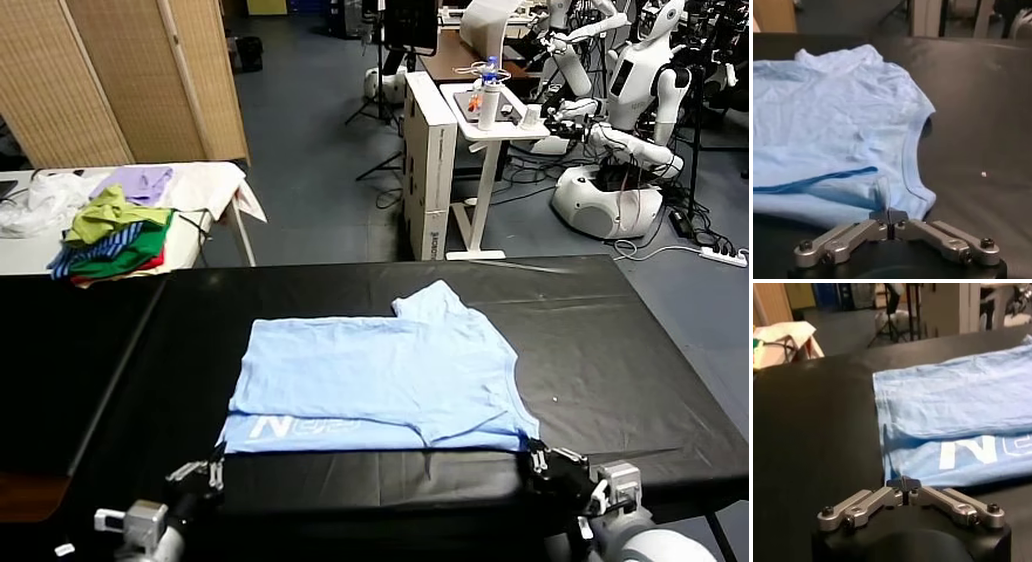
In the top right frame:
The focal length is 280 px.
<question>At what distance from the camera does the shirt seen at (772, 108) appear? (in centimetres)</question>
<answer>37.6 cm</answer>
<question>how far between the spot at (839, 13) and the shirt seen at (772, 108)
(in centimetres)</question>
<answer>363.2 cm</answer>
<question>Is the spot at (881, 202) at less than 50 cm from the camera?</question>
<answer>yes</answer>
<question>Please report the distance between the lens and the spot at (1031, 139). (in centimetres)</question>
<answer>35.1 cm</answer>
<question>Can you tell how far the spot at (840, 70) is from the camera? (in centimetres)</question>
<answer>46.7 cm</answer>
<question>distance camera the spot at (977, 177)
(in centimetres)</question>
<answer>29.9 cm</answer>
